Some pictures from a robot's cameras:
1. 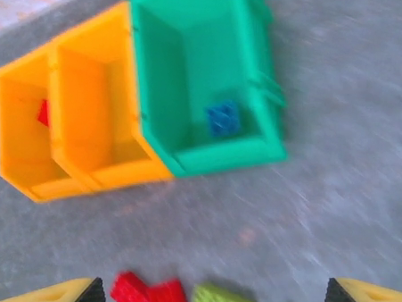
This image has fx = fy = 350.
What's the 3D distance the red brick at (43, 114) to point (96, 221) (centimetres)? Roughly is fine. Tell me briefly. Estimated: 17 cm.
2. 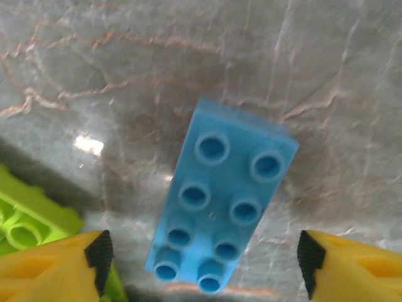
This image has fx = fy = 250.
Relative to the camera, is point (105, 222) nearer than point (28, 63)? No.
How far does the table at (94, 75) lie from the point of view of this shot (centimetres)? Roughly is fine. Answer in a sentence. I'd estimate 8 cm.
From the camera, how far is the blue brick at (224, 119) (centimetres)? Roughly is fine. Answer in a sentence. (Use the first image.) It's roughly 35 cm from the lens.
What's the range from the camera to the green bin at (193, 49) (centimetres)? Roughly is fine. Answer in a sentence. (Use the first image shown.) The camera is 40 cm from the green bin at (193, 49).
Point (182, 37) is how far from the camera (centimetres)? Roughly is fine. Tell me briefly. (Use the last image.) Roughly 8 cm from the viewpoint.
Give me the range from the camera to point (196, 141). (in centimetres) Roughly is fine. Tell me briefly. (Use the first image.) About 39 cm.
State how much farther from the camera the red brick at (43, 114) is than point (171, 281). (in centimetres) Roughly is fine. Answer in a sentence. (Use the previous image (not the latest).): Depth difference is 11 cm.
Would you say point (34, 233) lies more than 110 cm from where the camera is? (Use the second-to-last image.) No.
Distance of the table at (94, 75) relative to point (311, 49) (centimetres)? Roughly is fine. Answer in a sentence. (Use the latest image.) I get 7 cm.
